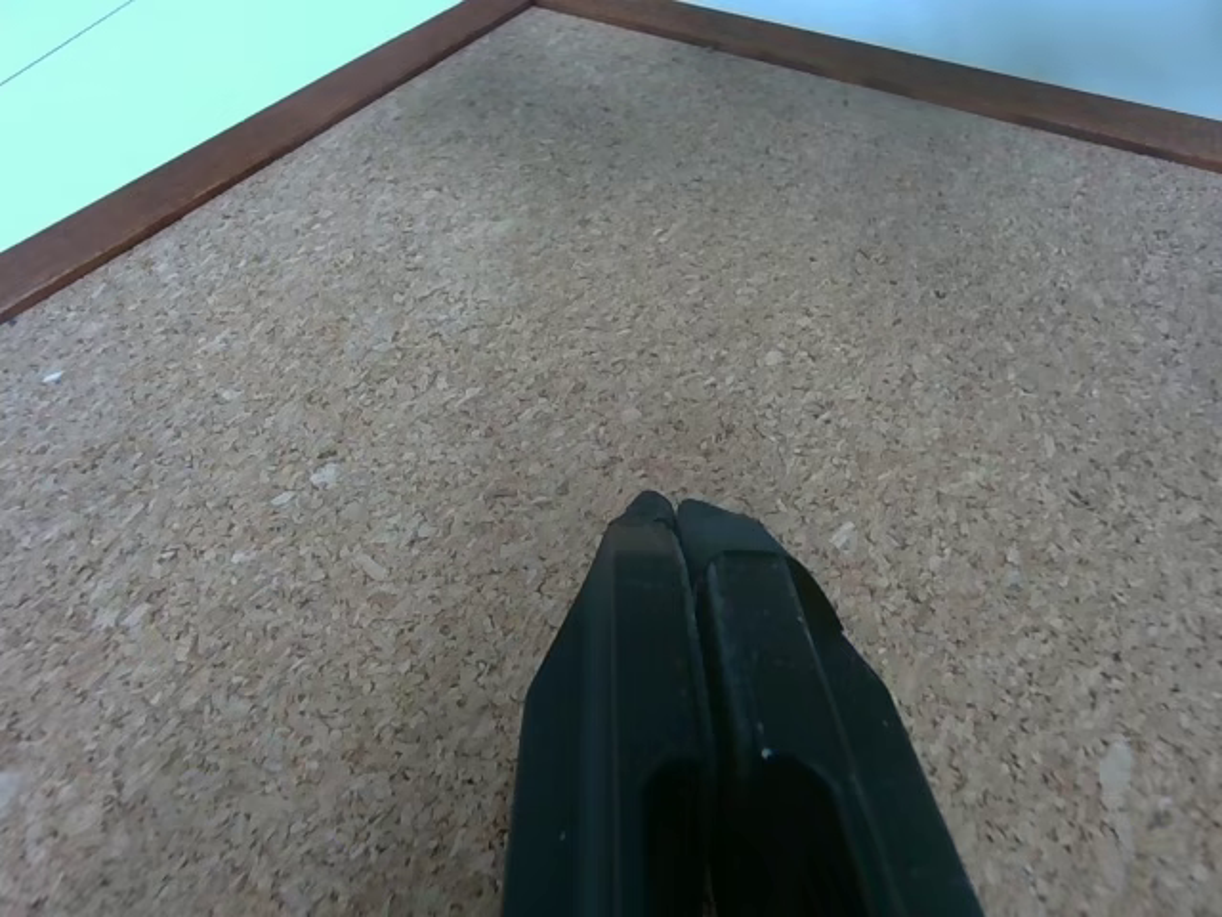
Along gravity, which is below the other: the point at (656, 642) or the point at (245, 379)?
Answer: The point at (245, 379)
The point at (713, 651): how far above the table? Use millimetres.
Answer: Around 31 millimeters
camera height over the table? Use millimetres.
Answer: Around 93 millimeters
